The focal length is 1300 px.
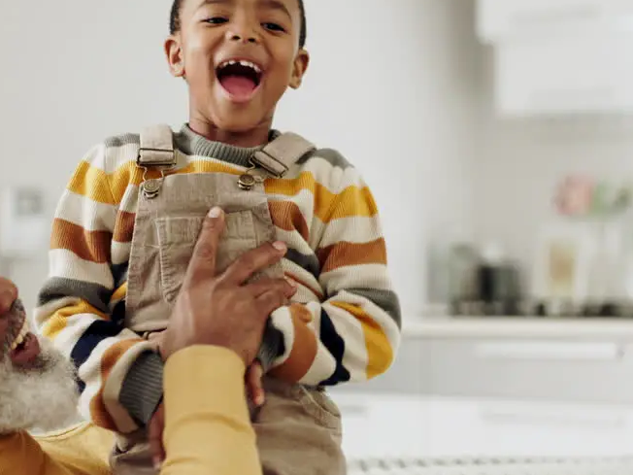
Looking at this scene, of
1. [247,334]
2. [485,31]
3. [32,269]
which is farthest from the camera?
[485,31]

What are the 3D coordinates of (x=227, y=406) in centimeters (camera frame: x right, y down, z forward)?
(-6, 12, 94)

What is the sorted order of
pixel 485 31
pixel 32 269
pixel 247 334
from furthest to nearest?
pixel 485 31
pixel 32 269
pixel 247 334

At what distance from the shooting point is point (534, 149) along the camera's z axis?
5.02 metres

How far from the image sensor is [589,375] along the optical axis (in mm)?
3967

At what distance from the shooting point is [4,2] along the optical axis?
3.70 metres

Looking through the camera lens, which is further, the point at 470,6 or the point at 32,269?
the point at 470,6

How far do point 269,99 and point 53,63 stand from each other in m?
2.80

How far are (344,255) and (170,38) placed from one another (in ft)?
0.86

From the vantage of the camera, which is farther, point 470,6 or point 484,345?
point 470,6

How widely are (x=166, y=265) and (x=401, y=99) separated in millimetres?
3909

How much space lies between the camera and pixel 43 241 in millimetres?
3728

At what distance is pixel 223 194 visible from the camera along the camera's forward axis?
3.52ft

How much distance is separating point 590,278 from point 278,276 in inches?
151

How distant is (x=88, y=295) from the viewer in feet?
3.59

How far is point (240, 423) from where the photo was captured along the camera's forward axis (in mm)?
947

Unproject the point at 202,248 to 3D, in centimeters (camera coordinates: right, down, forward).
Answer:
(-9, 1, 103)

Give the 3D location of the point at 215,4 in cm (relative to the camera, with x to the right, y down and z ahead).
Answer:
(-9, -20, 113)

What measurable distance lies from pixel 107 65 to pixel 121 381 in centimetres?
304

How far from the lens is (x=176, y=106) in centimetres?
418

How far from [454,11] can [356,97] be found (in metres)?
0.72

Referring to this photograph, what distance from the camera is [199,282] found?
39.6 inches

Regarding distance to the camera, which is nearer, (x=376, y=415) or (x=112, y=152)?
(x=112, y=152)
